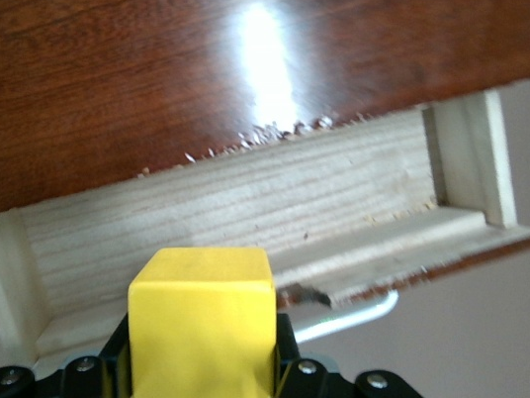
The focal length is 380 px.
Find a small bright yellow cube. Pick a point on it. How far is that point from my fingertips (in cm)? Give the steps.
Where the fingertips would meet: at (209, 334), depth ≈ 16.4 cm
Small bright yellow cube: at (201, 336), depth ≈ 13.8 cm
Forward = object depth − fingertip depth = 13.8 − 16.4 = -2.6 cm
Right of the fingertips ≈ -0.1 cm
Down from the fingertips ≈ -0.9 cm
Total distance = √(forward² + right² + down²) = √((-2.6)² + (-0.1)² + (-0.9)²) = 2.8 cm
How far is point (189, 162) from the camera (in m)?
0.18
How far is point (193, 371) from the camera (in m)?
0.14
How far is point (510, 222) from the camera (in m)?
0.25
